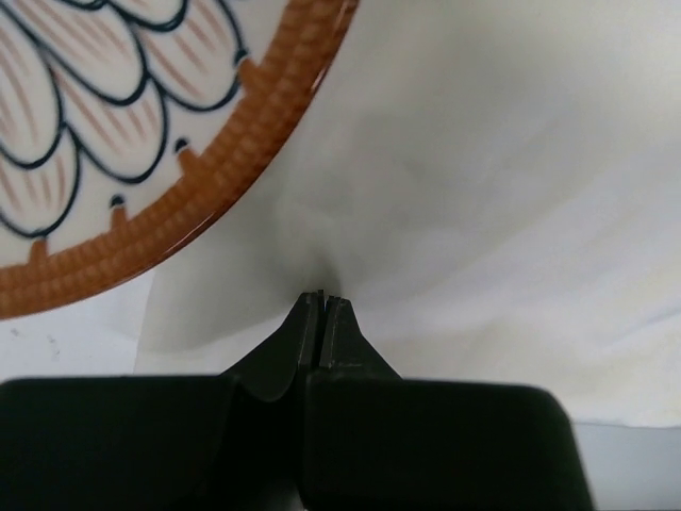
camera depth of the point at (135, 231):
3.5 in
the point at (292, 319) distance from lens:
4.6 in
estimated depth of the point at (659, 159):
5.0 in
